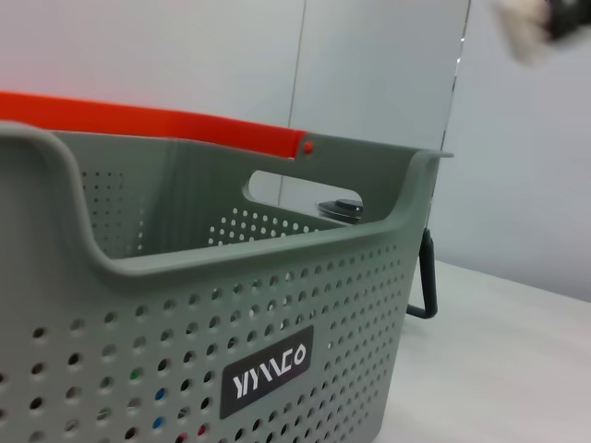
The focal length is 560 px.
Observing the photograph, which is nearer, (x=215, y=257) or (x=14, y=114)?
(x=215, y=257)

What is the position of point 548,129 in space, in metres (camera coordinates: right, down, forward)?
(0.389, -0.144, 0.854)

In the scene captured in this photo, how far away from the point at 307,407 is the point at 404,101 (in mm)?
642

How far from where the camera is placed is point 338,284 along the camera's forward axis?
0.866ft

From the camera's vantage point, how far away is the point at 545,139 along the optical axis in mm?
857

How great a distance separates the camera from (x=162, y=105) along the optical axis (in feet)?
1.60

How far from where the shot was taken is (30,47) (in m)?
0.39

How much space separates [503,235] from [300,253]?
2.487 ft

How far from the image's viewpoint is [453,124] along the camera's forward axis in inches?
36.78

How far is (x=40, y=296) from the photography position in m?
0.14

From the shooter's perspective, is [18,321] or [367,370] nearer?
[18,321]

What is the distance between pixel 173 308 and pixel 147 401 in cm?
3.1

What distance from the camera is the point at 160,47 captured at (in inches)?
18.66

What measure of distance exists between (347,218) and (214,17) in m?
0.23

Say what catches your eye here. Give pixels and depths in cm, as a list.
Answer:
- storage bin (184, 305): 18.3 cm

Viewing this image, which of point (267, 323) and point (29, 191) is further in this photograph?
point (267, 323)

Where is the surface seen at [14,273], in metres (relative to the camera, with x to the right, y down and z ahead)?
(-0.067, 0.012, 0.138)

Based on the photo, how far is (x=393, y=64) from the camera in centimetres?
77.6
